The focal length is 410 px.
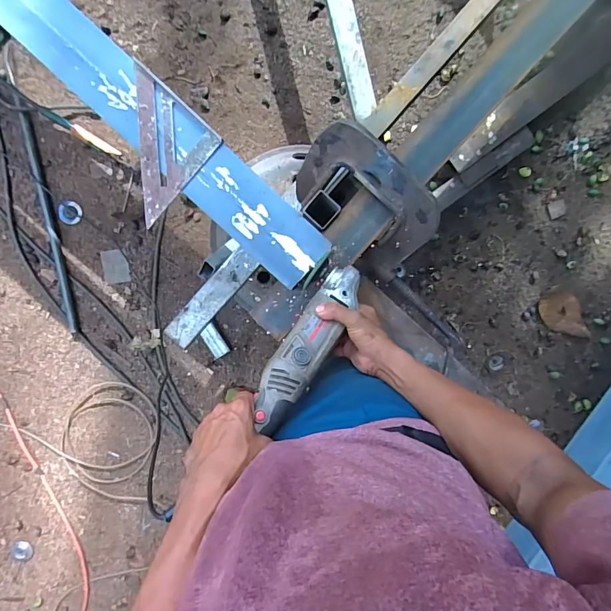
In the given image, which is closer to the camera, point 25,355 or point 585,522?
point 585,522

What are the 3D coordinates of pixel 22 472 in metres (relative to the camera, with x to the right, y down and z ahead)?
(-0.967, 0.570, 1.395)

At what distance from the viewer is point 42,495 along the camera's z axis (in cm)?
141.1

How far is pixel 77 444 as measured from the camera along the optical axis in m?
1.39

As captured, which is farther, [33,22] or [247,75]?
[247,75]

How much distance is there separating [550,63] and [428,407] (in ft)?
4.37

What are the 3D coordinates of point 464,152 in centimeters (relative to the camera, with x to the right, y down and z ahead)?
(47.7, -45.9, 122.4)

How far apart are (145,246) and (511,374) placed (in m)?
1.28

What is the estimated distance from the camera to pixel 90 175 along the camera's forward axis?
1321mm

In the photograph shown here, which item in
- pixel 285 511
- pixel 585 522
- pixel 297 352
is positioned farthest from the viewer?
pixel 297 352

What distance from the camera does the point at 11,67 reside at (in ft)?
4.19

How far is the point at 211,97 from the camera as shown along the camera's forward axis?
1.29 metres

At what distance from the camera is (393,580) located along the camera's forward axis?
20.5cm

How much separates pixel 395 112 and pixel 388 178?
357 mm

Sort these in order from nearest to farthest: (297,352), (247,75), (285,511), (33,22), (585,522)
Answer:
1. (585,522)
2. (285,511)
3. (297,352)
4. (33,22)
5. (247,75)

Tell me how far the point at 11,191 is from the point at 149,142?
986mm

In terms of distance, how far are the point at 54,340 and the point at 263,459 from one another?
125.1 centimetres

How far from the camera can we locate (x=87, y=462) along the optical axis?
1400 millimetres

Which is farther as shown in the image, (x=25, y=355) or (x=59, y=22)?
(x=25, y=355)

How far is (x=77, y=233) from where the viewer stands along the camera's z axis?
4.354 feet

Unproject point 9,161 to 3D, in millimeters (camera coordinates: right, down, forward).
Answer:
(-947, -459, 1305)

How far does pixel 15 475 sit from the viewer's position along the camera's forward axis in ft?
4.56

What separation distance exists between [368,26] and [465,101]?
77.5 centimetres
